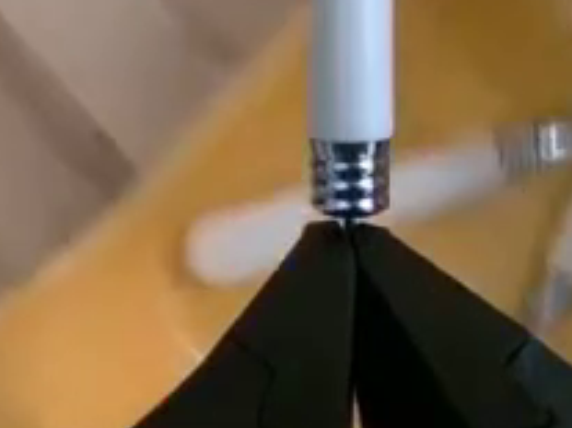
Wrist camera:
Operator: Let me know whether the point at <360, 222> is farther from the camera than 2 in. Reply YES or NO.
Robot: YES.
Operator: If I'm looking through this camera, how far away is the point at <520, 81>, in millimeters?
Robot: Its depth is about 216 mm.
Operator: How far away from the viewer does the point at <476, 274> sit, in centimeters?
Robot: The point at <476, 274> sits about 23.2 cm away.
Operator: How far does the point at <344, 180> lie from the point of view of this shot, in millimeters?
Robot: Maybe 103 mm.
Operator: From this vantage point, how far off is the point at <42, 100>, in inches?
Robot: Roughly 9.6 in.
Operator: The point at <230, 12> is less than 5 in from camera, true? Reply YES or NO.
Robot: NO.
